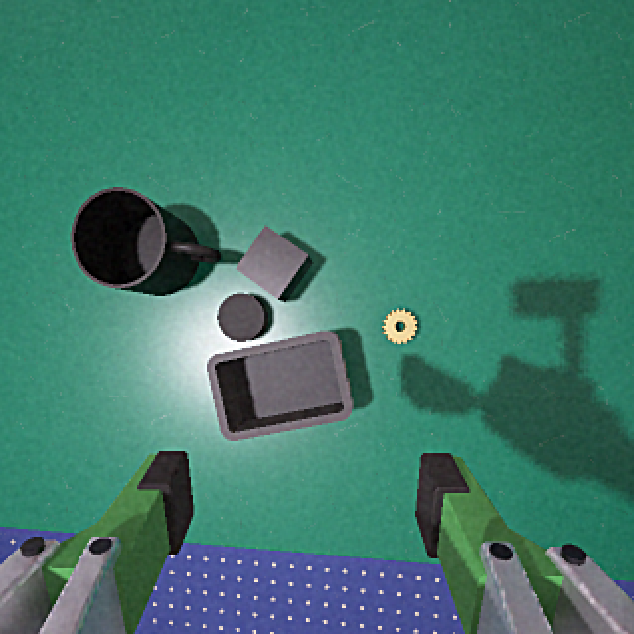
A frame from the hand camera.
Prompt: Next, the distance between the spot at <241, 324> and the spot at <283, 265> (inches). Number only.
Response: 3

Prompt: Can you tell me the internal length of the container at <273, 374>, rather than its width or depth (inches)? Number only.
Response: 4

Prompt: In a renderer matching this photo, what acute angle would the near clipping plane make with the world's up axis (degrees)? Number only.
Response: 85

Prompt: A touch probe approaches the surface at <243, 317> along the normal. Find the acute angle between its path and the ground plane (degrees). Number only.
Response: 90

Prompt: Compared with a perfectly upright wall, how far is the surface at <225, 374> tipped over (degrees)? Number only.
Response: 3

